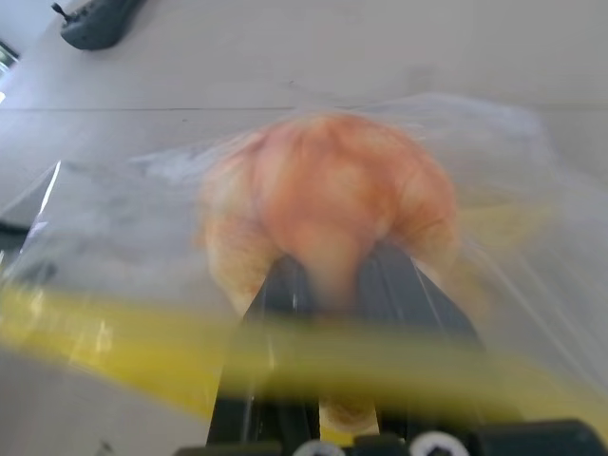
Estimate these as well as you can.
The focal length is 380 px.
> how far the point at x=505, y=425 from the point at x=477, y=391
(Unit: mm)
Straight line: 11 mm.
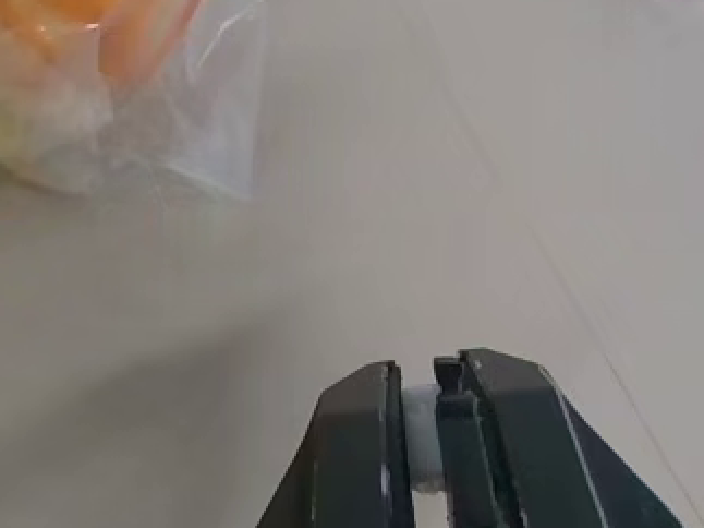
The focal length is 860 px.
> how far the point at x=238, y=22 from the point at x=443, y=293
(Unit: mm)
Straight line: 71 mm.
